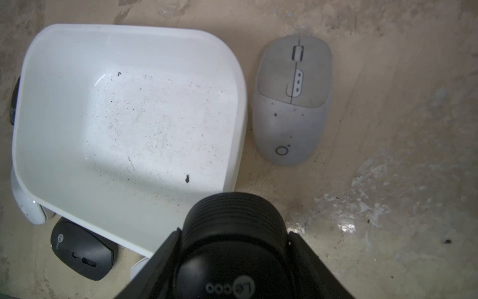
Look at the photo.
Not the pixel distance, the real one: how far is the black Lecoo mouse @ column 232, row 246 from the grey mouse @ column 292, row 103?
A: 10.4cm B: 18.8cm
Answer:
A
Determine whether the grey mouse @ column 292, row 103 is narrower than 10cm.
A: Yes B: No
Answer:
A
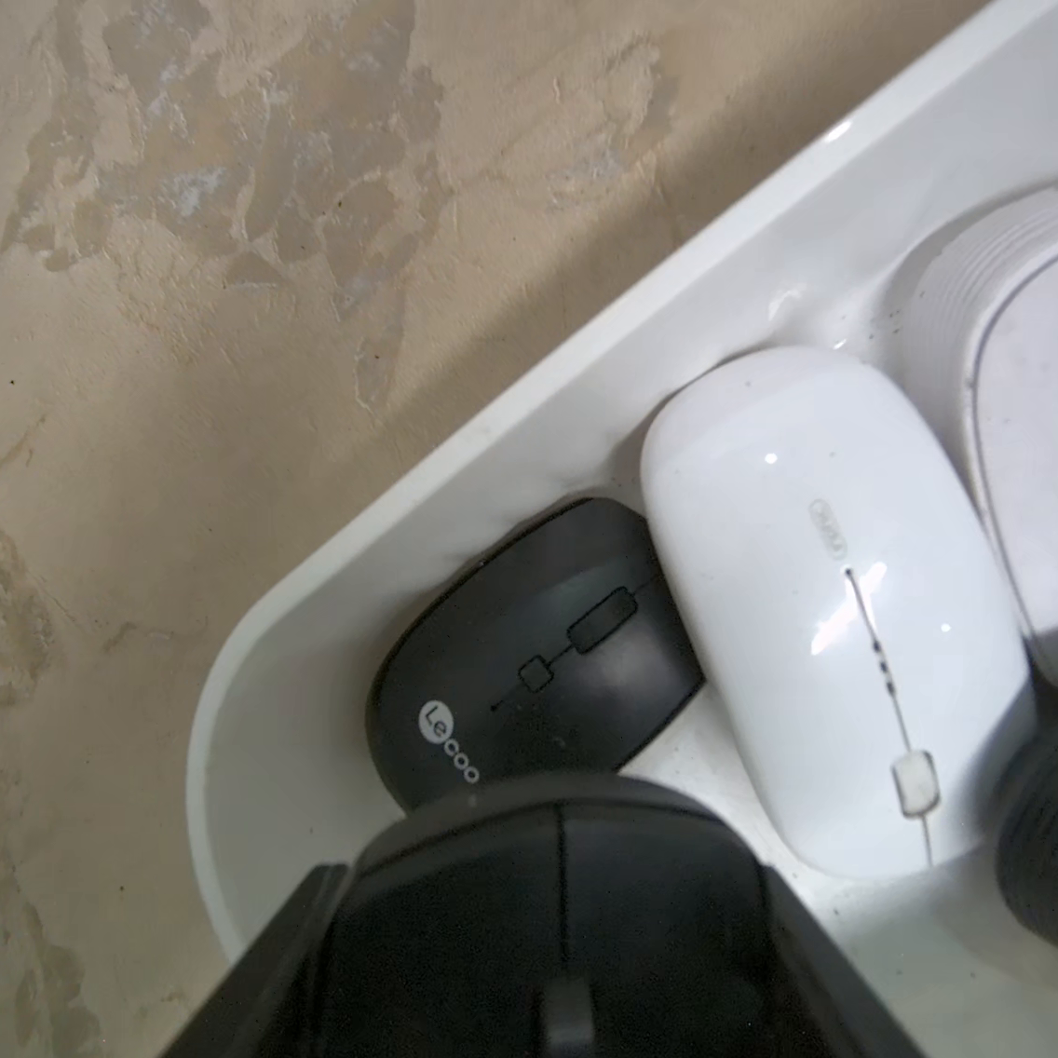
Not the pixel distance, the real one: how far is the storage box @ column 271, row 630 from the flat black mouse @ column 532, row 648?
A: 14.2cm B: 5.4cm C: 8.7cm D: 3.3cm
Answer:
B
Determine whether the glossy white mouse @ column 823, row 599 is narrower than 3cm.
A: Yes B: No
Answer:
B
